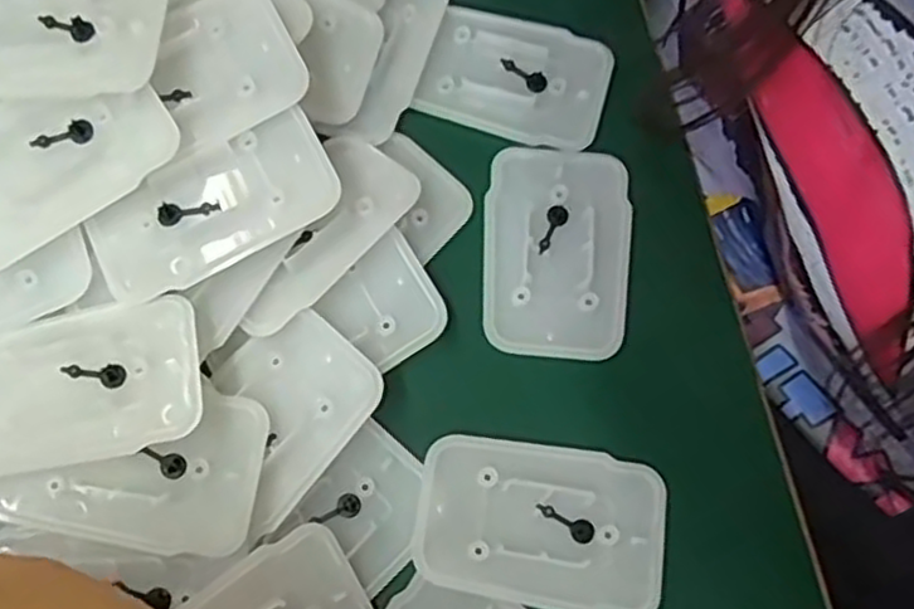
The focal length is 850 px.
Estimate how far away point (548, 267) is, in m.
0.261
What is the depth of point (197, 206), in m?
0.232
